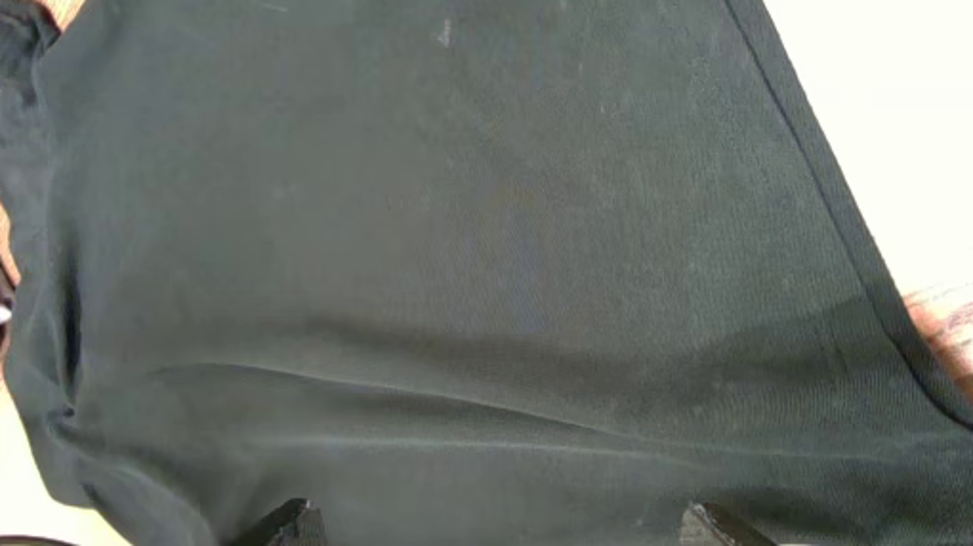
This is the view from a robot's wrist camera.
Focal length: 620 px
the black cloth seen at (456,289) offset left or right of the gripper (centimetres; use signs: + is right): -2
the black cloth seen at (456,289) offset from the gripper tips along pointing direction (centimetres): 19
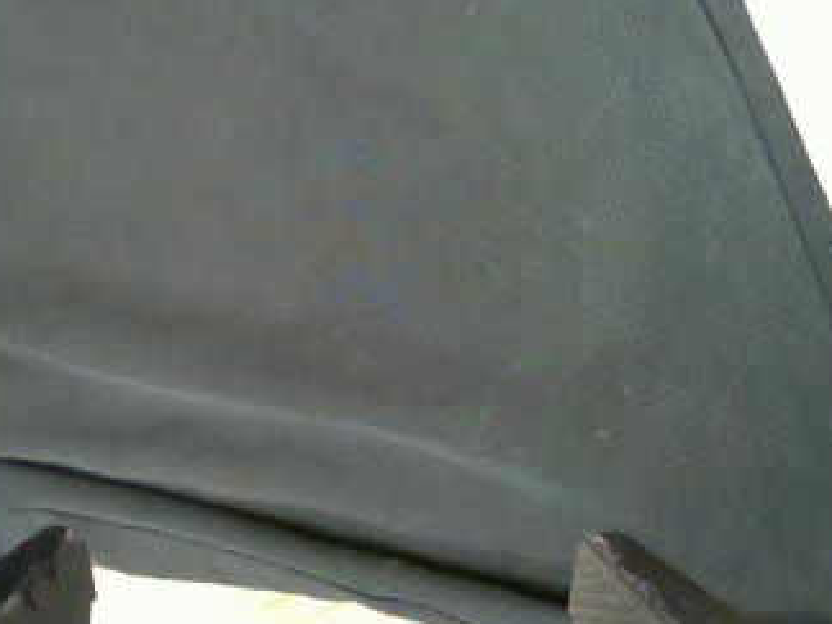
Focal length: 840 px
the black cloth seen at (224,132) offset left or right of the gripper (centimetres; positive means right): -4
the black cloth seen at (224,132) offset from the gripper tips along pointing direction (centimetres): 21
